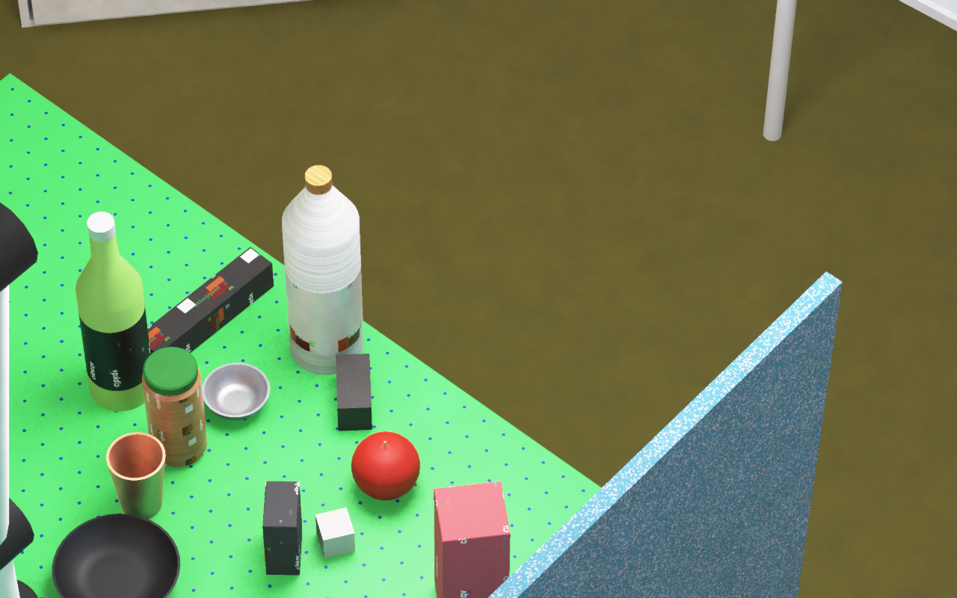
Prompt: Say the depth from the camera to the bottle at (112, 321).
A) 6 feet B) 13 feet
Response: B) 13 feet

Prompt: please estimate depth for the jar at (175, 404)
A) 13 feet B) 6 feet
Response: A) 13 feet

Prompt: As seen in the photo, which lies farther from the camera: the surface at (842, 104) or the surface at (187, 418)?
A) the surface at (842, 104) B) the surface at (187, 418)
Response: A) the surface at (842, 104)

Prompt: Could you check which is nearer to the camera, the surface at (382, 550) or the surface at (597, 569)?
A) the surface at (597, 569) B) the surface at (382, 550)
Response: A) the surface at (597, 569)

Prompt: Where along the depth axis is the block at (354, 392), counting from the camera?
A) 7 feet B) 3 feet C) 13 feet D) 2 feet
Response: C) 13 feet

